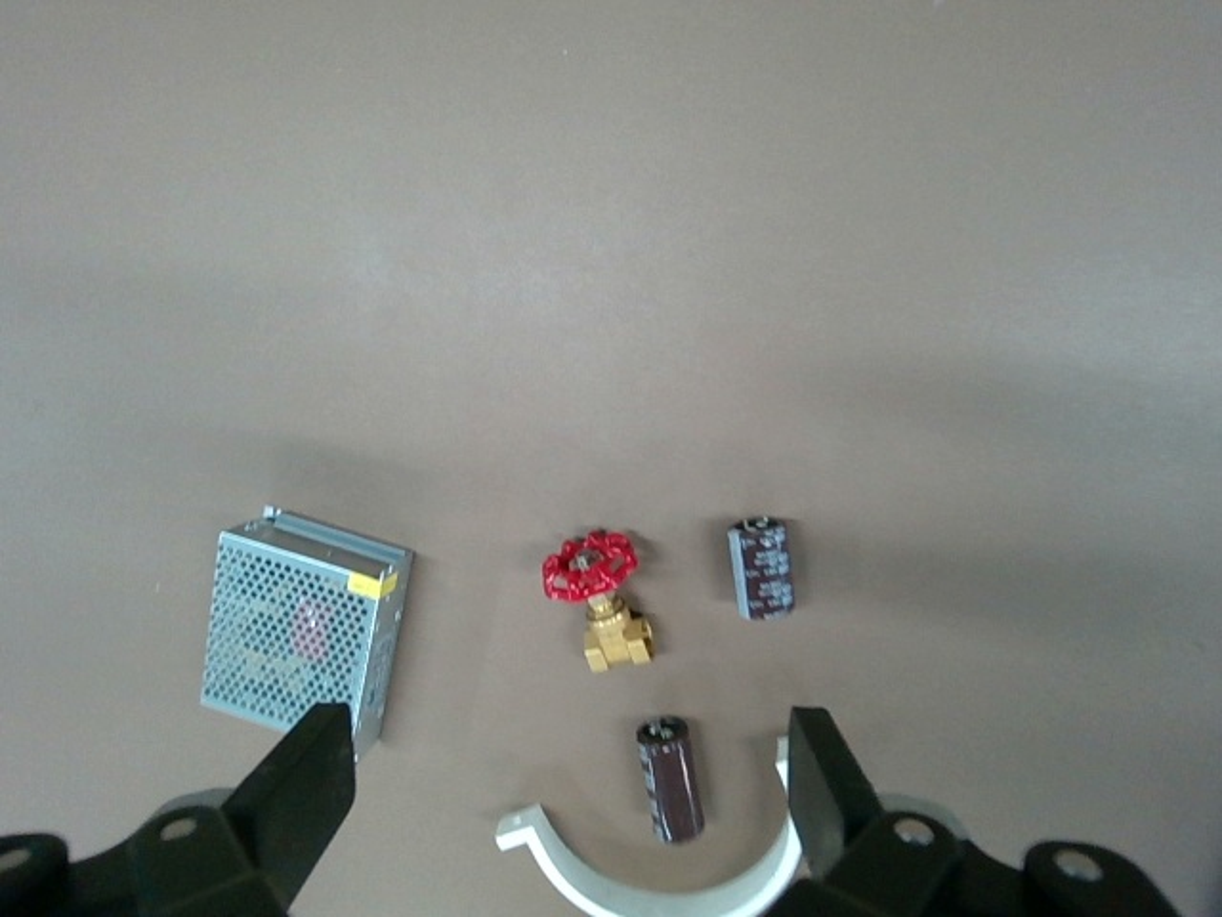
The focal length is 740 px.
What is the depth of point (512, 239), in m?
0.390
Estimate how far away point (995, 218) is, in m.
0.349
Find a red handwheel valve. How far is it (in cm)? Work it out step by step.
Pixel: (587, 568)
Edge pixels: (583, 540), (608, 667)
Size in pixels = sqrt((608 - 583)^2 + (667 - 540)^2) = 129 px
Real size ≈ 7.1 cm
Depth = focal length * real size / size in pixels = 740 * 7.1 / 129 = 40.7 cm
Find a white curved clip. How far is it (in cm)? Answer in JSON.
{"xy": [531, 830], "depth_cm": 42.9}
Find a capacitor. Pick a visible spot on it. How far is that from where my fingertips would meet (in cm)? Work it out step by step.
Where the fingertips would meet: at (570, 746), depth ≈ 16.4 cm
Capacitor: at (663, 744), depth ≈ 40.3 cm
Ahead = object depth - fingertip depth = 40.3 - 16.4 = 23.9 cm
Right of the fingertips ≈ 3.6 cm
Down from the fingertips ≈ 8.9 cm
Distance = sqrt(ahead^2 + right^2 + down^2) = sqrt(23.9^2 + 3.6^2 + 8.9^2) = 25.8 cm
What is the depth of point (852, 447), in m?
0.379
